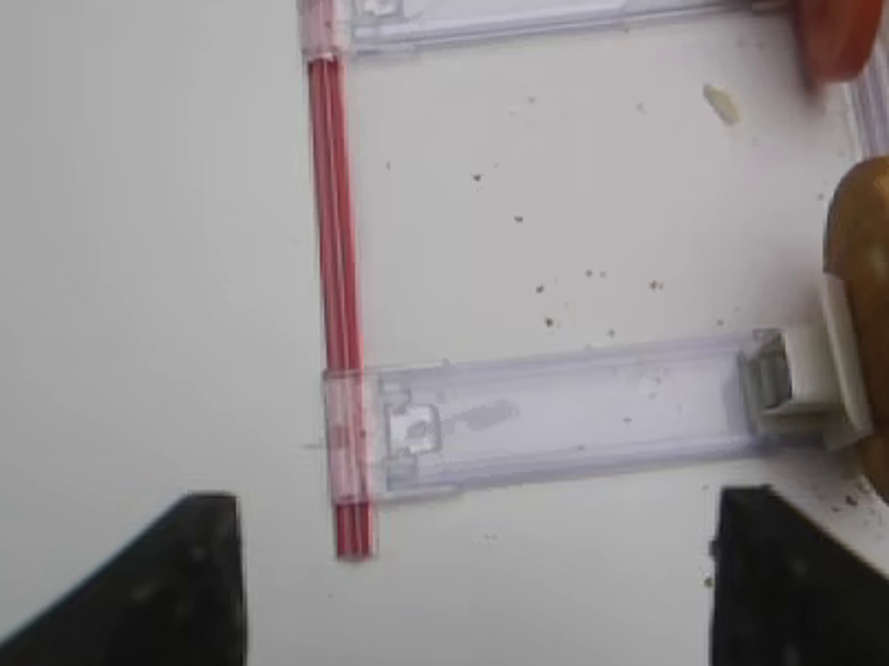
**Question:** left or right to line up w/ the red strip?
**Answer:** left

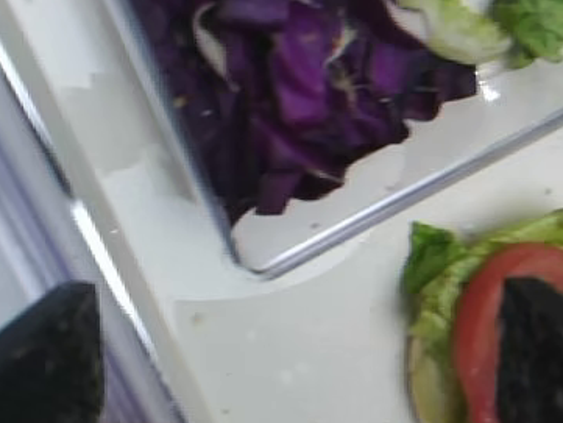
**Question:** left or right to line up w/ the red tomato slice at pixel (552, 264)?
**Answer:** right

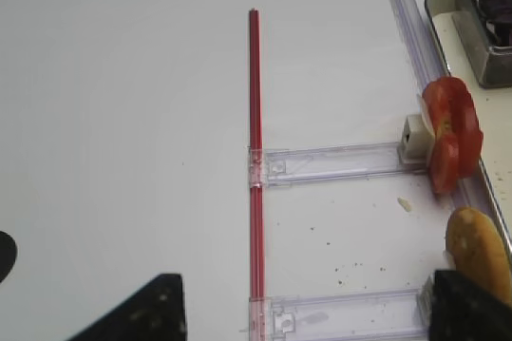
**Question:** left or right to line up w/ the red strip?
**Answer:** left

